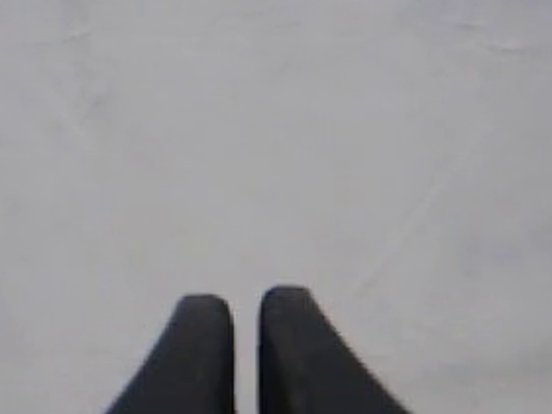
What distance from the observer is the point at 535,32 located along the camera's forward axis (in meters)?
0.748

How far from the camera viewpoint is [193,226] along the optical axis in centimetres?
76.8

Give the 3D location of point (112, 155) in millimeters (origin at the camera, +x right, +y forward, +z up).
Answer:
(-127, 748, 40)

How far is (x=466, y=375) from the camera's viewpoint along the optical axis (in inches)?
32.10

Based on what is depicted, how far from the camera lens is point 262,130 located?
75.3cm

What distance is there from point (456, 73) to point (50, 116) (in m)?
0.316

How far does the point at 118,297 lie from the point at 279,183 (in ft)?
0.520

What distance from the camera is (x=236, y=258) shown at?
777 mm

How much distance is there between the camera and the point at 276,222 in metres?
0.772

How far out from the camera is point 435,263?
79.0 cm

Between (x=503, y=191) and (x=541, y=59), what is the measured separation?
0.348 ft

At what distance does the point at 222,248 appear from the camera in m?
0.774

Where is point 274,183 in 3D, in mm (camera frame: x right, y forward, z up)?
(-2, 764, 19)

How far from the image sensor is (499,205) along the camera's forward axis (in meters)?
0.781

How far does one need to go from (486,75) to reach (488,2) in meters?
0.055

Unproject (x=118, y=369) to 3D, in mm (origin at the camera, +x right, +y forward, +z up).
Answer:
(-128, 789, -132)

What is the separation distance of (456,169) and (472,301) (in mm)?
109

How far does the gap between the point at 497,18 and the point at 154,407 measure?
0.698 metres
